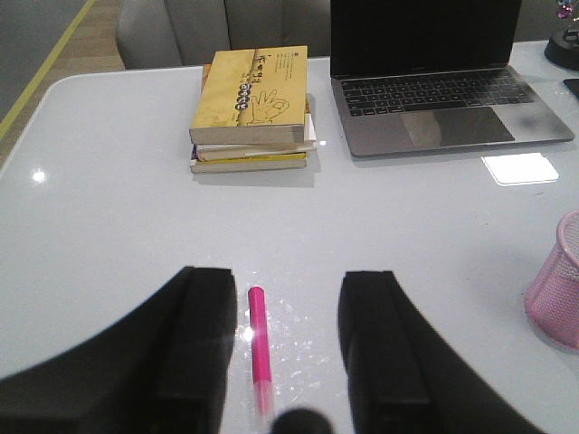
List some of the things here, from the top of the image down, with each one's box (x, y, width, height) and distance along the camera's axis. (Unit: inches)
1. laptop: [330, 0, 244, 157]; 28.8 in
2. gray chair: [117, 0, 448, 69]; 37.0 in
3. book: [190, 46, 118, 99]; 23.6 in
4. book: [194, 113, 123, 48]; 22.5 in
5. book: [191, 152, 116, 22]; 22.8 in
6. pink mesh pen holder: [525, 211, 54, 139]; 15.1 in
7. pink marker: [248, 286, 24, 133]; 14.9 in

